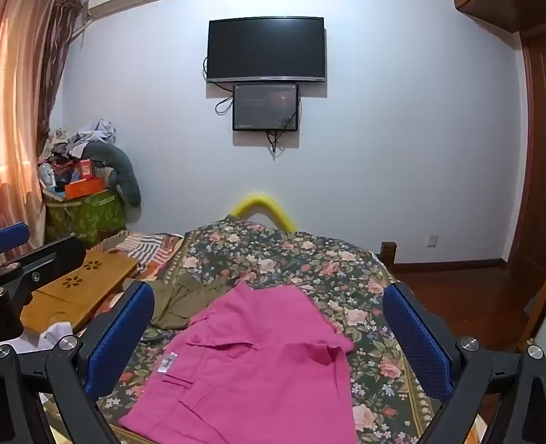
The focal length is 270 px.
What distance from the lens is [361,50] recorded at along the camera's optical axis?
142.2 cm

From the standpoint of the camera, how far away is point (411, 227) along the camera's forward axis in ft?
5.780

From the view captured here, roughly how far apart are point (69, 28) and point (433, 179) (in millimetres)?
3083

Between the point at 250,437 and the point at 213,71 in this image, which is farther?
the point at 213,71

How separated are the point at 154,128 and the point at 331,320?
5.478 feet

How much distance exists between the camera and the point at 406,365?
43.4 cm

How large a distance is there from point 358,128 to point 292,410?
5.233 ft

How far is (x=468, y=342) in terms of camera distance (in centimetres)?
6.6

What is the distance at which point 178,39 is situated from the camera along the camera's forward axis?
4.817 ft

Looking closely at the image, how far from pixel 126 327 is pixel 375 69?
1.840 m

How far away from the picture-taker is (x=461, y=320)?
127.8 cm

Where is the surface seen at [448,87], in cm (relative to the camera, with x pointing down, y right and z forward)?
(-90.6, 122.0, 143.8)

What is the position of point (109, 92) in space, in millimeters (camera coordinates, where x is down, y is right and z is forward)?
(-948, -1210, 1594)

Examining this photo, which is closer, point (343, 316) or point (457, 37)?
point (343, 316)

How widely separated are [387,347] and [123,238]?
1.208m

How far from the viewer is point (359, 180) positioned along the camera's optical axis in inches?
66.23

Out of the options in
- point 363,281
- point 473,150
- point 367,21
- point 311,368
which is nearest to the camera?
point 311,368

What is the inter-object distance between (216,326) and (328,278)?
364 millimetres

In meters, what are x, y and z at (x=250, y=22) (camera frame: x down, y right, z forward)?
(-1.220, -0.133, 1.354)

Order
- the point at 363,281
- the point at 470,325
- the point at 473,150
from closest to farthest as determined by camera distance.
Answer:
the point at 363,281 → the point at 470,325 → the point at 473,150

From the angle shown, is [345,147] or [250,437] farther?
[345,147]

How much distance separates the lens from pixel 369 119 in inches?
61.40

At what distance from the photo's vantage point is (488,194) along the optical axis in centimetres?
164.2
